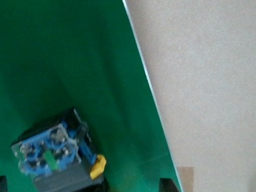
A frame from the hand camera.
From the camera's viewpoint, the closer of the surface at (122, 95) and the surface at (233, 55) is the surface at (122, 95).
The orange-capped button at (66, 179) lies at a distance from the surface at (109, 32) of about 8.4 cm.
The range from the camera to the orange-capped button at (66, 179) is 14.1 cm.
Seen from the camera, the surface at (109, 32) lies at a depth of 13.9 cm.
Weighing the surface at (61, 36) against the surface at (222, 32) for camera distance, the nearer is the surface at (61, 36).
